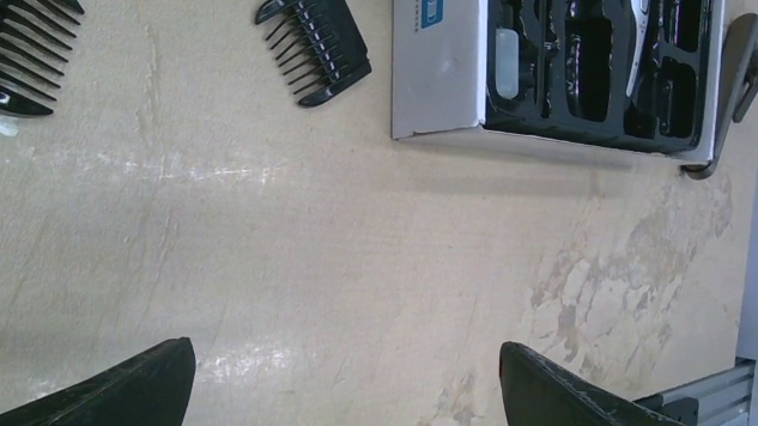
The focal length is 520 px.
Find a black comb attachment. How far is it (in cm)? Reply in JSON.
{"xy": [316, 42], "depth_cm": 23.2}
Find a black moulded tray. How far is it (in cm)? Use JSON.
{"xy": [567, 11], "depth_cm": 28.0}
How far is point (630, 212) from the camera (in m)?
0.446
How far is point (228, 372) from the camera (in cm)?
23.3
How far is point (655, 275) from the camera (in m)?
0.489
